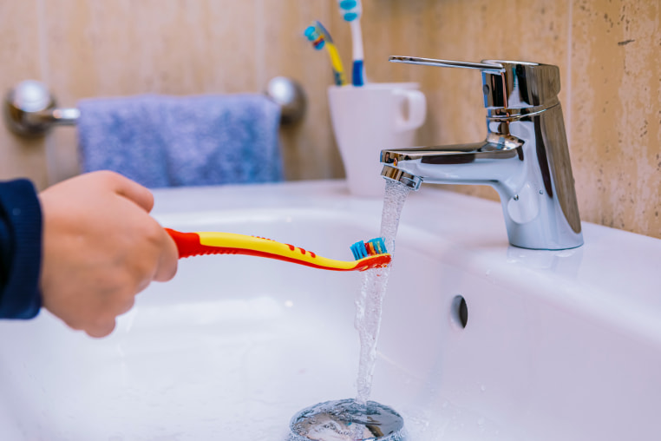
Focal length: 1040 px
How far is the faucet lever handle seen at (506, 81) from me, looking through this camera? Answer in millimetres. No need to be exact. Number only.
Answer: 575
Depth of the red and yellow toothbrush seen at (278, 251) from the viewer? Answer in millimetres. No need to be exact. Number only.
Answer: 508
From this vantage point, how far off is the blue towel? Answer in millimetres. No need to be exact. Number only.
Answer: 1007
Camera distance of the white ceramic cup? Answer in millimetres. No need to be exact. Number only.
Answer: 826
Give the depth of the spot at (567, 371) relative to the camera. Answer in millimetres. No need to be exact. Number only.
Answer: 515
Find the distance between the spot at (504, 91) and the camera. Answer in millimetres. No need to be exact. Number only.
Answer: 580
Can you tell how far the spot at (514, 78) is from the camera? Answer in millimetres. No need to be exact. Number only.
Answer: 574
